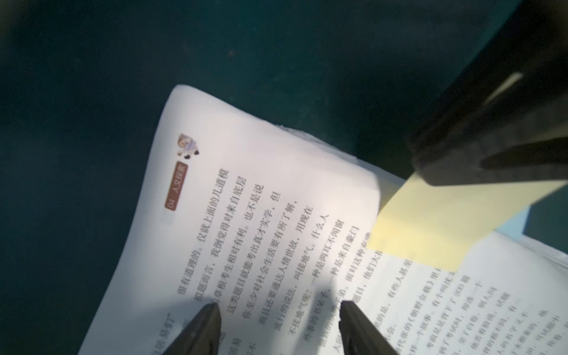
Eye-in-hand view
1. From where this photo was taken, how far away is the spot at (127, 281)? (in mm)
103
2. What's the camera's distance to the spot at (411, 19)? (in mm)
95
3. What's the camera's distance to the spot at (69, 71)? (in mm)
89
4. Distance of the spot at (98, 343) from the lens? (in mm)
109
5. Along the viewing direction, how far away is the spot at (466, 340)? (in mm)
113
